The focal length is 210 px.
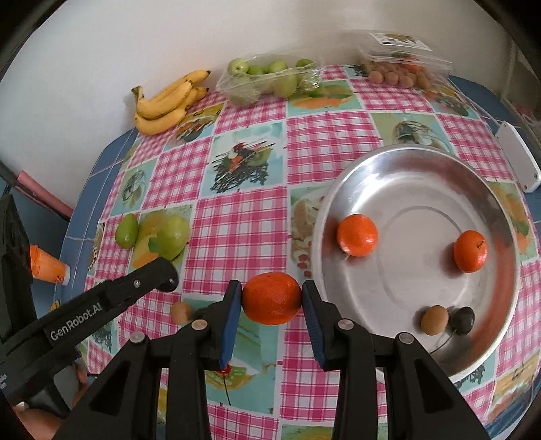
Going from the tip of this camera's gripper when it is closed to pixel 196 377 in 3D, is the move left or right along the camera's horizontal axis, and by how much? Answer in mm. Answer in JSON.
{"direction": "left", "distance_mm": 23}

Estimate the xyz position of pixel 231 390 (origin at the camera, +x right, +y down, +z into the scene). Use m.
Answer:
(-0.039, 0.160, 0.163)

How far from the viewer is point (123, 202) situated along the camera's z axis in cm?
33.9

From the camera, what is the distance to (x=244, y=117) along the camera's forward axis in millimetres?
311

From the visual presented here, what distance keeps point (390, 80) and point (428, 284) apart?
0.348 metres

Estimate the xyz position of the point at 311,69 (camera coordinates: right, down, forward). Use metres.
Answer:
(0.065, -0.254, 0.244)

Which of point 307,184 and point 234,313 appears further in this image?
point 307,184

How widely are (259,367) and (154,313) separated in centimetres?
15.1

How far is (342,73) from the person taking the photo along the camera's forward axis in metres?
0.306

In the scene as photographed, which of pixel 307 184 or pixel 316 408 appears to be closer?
pixel 316 408

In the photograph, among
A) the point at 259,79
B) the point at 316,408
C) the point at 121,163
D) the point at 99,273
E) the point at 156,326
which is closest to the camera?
the point at 316,408

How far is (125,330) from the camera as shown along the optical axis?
22.5 cm

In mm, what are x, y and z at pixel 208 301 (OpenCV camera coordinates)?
(-66, 75, 210)

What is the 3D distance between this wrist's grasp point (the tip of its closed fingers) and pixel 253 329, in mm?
82

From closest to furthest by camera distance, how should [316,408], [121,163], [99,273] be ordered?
[316,408], [99,273], [121,163]

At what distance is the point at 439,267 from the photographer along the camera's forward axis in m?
0.151

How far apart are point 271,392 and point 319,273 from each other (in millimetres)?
125

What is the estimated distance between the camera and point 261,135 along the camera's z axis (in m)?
0.283

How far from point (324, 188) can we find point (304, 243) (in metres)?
0.066

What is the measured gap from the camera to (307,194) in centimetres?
22.4

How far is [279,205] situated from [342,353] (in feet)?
0.595

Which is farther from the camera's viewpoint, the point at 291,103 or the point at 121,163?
the point at 121,163

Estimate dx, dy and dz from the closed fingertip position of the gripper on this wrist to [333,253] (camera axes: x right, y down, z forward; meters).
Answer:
(0.056, -0.018, 0.047)

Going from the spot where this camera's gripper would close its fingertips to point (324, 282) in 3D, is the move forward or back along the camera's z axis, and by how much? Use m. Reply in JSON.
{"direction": "forward", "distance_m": 0.025}

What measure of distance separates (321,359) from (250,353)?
0.135 meters

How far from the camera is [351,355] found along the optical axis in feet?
0.189

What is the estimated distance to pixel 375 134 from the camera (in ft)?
0.748
